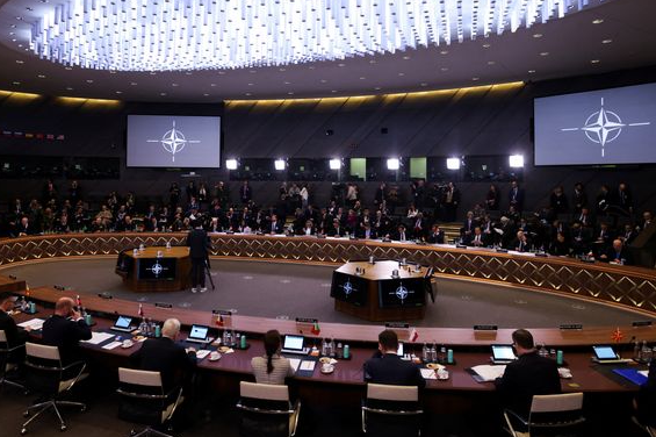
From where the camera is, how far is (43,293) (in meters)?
6.30

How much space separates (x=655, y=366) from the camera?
12.0 ft

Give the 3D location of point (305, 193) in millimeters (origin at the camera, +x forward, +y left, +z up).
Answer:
(17802, 994, 1108)

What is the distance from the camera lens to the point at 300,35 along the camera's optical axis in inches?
353

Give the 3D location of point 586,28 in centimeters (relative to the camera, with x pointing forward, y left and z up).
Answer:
(908, -558, 414)

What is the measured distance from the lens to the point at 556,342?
4.73 metres

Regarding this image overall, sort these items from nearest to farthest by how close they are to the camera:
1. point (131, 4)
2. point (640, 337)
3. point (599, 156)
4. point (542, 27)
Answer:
point (640, 337)
point (131, 4)
point (542, 27)
point (599, 156)

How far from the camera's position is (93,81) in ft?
46.6

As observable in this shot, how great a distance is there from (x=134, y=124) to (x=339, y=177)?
958 centimetres

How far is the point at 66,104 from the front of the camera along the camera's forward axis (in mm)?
17695

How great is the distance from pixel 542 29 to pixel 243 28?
6.58m

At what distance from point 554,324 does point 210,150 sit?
15244mm

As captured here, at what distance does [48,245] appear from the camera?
1287 centimetres

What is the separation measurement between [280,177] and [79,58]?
9.81 m

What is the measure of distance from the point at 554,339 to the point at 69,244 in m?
13.8

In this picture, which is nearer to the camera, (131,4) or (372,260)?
(131,4)

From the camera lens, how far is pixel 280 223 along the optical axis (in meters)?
16.0

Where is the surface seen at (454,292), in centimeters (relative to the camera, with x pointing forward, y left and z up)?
(1018, -293, -169)

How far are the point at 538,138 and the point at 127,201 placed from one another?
15952 mm

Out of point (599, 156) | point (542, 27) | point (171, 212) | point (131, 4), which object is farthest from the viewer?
point (171, 212)

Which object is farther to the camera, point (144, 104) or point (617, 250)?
point (144, 104)

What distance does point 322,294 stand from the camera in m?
9.71

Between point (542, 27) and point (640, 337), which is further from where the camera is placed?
point (542, 27)
